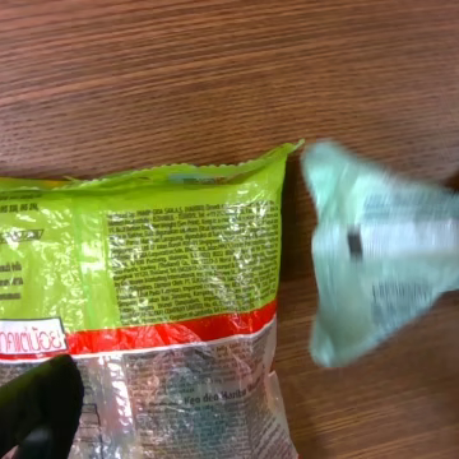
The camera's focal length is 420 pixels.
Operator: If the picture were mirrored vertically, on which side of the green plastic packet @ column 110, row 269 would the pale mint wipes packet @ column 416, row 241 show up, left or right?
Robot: right
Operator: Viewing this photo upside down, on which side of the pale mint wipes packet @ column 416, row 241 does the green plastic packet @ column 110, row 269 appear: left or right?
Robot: right
